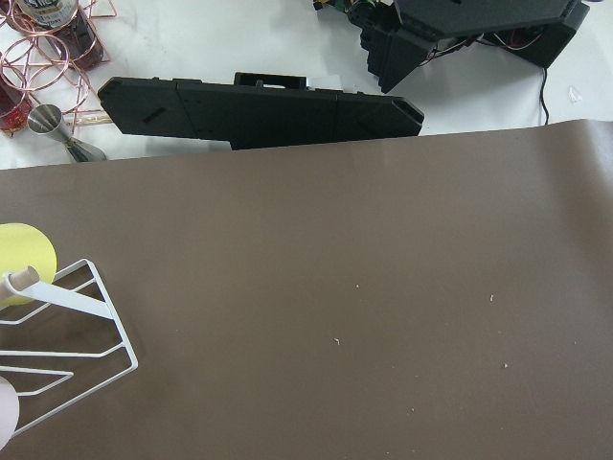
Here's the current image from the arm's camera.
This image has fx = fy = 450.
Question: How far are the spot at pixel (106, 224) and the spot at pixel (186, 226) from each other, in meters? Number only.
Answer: 0.090

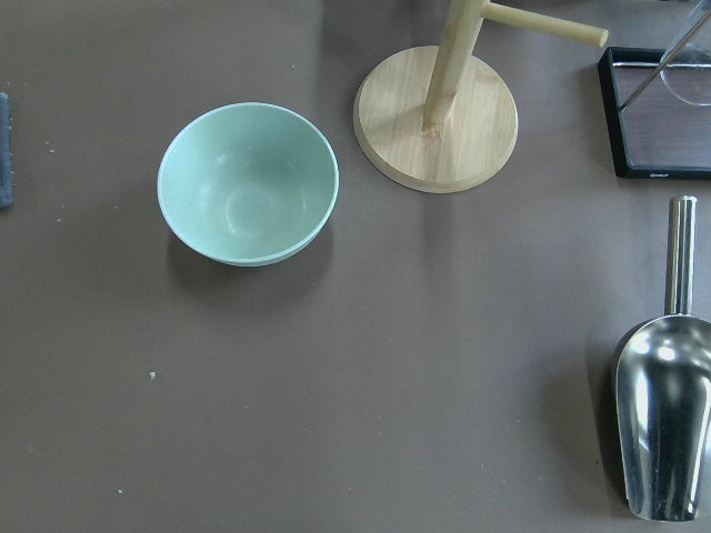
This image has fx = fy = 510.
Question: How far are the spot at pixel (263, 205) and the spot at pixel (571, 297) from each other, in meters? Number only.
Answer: 0.265

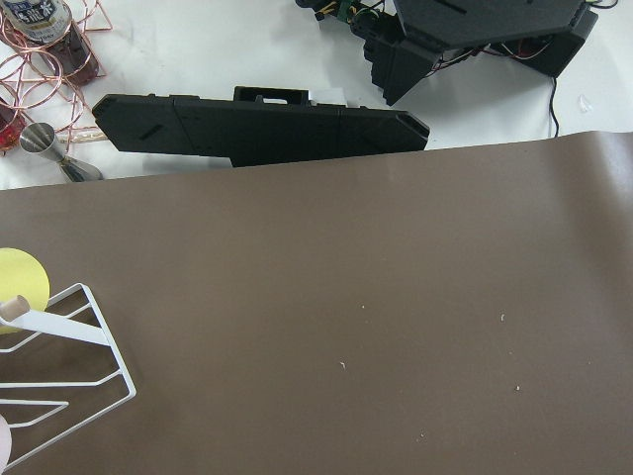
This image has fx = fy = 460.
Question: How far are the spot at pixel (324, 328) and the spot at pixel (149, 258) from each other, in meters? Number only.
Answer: 0.204

